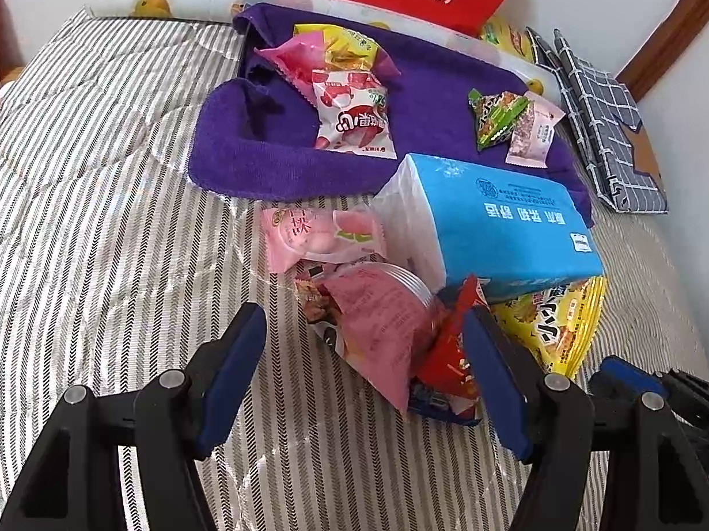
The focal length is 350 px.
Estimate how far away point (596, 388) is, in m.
0.18
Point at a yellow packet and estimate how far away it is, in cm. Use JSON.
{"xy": [349, 52], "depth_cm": 24.8}
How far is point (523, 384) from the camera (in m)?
0.07
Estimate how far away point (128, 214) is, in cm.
18.0
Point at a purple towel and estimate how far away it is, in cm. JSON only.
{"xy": [253, 103], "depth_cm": 23.5}
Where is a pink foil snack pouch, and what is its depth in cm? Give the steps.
Location: (330, 236)
Edges: (264, 242), (379, 223)
Apparent span = √((379 - 264)² + (242 - 223)²) = 117 px
Physical span ≈ 6.6 cm
Depth = focal length × physical span / apparent span = 350 × 6.6 / 117 = 19.7 cm
